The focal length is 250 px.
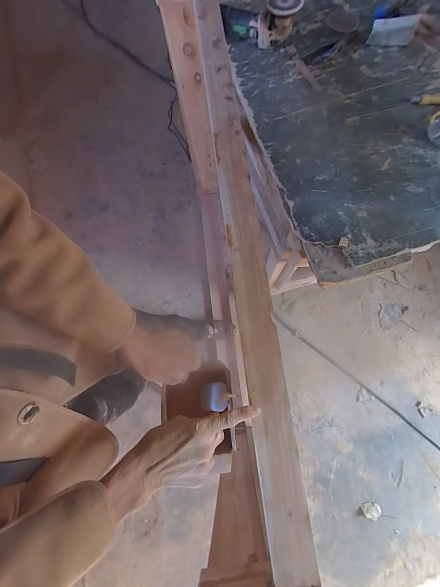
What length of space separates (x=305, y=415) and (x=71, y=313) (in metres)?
1.11

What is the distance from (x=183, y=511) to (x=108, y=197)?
5.231ft

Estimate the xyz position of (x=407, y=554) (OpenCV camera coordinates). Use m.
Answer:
(0.722, 1.008, 0.963)

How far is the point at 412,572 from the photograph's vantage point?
3.097 feet

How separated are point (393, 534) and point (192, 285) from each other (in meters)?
1.33

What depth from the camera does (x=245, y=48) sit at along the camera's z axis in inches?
30.42

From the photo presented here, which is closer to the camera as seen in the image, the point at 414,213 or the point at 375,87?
the point at 414,213

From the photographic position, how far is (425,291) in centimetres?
122.5

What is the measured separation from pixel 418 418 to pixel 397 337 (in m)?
0.35

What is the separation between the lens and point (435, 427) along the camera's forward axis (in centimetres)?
106.7

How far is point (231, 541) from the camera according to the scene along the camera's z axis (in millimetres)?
420

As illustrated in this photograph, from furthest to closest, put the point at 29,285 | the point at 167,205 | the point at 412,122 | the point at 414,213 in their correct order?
1. the point at 167,205
2. the point at 412,122
3. the point at 414,213
4. the point at 29,285

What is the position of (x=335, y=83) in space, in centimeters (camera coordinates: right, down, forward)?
(32.6, -59.0, 71.6)

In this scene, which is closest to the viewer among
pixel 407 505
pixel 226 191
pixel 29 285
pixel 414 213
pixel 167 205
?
pixel 29 285

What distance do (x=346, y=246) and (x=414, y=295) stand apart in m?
0.91

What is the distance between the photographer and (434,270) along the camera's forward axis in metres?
1.24

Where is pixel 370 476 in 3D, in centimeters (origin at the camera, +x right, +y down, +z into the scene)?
(62.5, 76.0, 103.9)

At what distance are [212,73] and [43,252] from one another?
533 mm

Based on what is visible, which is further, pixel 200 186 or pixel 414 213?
pixel 200 186

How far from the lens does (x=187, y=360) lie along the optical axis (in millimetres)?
362

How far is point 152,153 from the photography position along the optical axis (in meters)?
1.57

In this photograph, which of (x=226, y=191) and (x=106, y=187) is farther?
(x=106, y=187)

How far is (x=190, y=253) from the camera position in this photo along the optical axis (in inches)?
54.08
